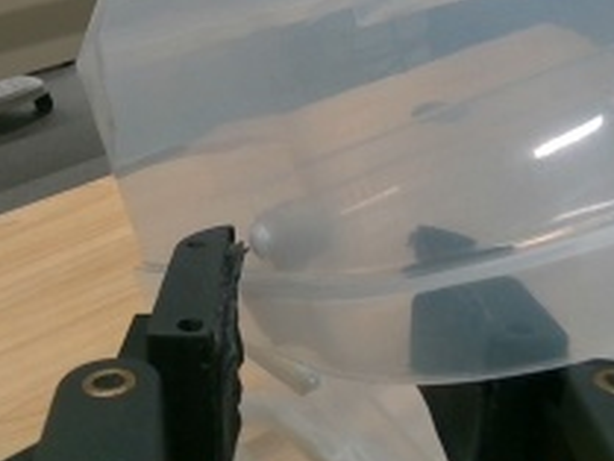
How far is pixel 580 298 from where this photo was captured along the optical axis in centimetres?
7.8

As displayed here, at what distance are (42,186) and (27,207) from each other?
117.5 centimetres

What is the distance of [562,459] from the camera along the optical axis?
75 millimetres

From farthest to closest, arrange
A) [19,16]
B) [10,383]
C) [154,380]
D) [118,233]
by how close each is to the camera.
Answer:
[19,16]
[118,233]
[10,383]
[154,380]

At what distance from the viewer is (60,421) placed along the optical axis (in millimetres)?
63

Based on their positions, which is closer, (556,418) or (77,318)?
(556,418)

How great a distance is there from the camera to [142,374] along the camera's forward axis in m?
0.072

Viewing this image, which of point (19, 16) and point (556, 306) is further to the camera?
point (19, 16)

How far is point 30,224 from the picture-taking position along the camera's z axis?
433 millimetres

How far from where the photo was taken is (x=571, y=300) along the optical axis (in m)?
0.079

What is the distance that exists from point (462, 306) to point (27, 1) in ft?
4.527

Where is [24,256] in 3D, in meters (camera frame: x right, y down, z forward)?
(-0.185, 0.017, 0.405)

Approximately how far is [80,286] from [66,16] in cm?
110.2

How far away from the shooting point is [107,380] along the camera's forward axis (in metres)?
0.071

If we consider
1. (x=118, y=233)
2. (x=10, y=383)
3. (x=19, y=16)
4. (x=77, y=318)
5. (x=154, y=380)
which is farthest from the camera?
(x=19, y=16)

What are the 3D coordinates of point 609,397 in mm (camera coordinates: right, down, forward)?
(32, 18, 70)

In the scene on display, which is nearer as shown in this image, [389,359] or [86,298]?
[389,359]

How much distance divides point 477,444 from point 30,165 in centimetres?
170.0

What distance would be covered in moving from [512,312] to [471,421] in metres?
0.017

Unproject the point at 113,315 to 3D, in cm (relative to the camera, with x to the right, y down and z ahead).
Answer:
(-11.3, 4.9, 36.2)

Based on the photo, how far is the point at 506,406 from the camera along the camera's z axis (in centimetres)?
8.1

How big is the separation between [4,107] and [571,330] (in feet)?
6.272

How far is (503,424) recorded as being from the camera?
0.082m
